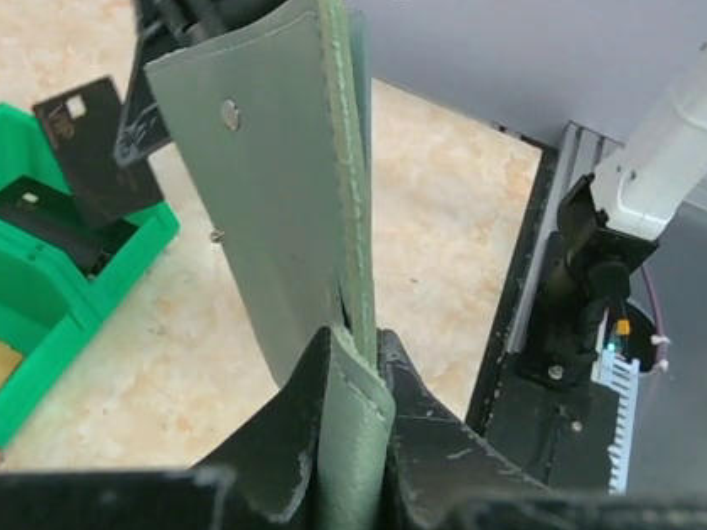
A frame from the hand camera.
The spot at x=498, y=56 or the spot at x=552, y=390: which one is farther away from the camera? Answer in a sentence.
The spot at x=498, y=56 is the farther one.
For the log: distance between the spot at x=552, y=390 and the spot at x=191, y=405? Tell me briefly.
32.0 cm or so.
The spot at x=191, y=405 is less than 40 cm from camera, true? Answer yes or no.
no
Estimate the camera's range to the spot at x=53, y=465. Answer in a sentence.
It's about 52.4 cm away.
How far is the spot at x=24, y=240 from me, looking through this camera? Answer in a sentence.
I'd say 54.0 cm.
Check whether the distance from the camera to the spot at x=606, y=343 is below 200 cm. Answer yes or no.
yes
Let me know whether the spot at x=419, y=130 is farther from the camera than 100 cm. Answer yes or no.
no
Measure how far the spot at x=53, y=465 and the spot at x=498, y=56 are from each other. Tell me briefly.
Straight line: 68.3 cm.
